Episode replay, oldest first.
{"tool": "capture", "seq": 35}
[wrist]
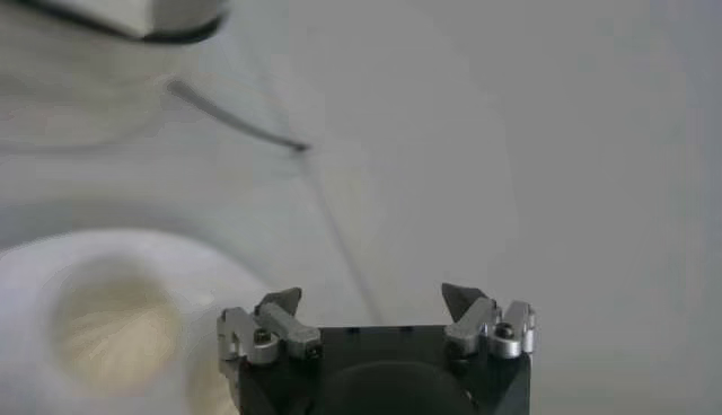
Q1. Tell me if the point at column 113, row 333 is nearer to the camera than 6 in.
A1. no

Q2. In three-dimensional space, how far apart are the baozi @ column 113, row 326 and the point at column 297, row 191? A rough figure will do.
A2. about 12 in

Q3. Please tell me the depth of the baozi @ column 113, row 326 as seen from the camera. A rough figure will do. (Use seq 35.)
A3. about 11 in

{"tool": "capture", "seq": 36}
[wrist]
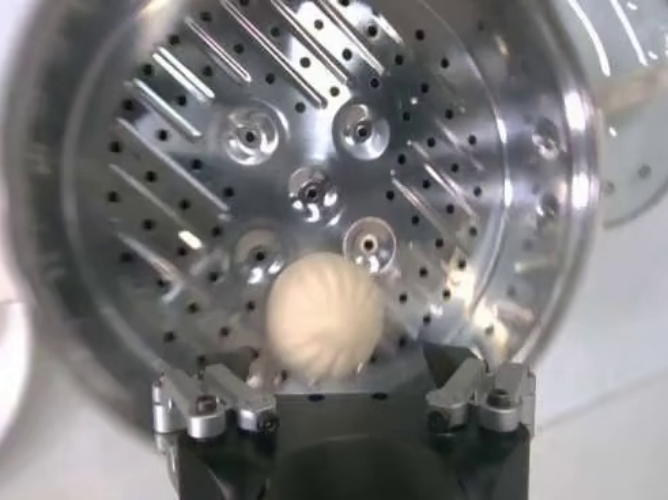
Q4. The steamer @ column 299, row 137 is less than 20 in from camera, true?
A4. yes

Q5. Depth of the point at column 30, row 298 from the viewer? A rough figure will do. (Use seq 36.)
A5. about 8 in

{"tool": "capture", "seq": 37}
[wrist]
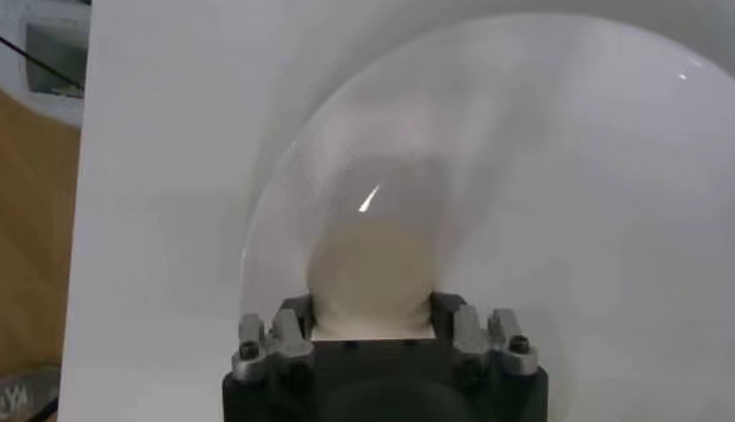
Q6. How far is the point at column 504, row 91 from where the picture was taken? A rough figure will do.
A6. about 9 in

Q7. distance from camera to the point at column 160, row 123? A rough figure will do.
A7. about 10 in

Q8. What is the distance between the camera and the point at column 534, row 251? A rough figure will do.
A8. about 10 in

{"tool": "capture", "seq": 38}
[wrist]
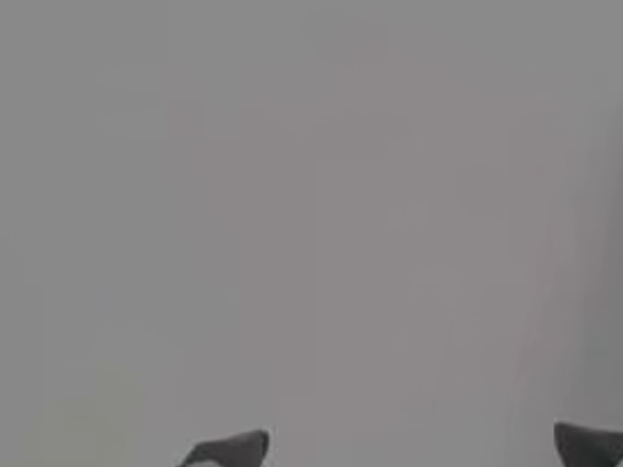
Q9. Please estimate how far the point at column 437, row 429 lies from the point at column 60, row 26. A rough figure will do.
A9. about 18 in

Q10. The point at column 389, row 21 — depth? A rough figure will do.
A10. about 27 in

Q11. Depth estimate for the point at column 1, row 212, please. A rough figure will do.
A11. about 26 in

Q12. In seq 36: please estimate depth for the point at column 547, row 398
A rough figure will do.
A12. about 21 in

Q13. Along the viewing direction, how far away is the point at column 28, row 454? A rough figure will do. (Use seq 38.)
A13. about 25 in

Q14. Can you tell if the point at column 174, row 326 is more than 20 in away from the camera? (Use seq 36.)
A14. no

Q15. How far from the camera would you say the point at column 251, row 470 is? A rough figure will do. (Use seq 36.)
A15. about 5 in

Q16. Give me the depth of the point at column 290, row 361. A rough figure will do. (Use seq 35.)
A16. about 6 in

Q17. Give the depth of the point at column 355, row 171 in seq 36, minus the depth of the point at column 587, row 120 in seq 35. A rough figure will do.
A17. -3 in

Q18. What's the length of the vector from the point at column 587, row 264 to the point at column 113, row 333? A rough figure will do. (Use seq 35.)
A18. about 18 in

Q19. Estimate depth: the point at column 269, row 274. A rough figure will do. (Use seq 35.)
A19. about 17 in

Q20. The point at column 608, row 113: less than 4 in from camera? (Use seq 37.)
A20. no

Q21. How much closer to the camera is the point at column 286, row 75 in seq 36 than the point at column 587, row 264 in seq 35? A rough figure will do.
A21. 4 in

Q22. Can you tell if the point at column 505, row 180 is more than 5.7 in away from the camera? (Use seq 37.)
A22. yes

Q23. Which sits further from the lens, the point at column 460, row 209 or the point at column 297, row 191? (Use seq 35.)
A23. the point at column 297, row 191

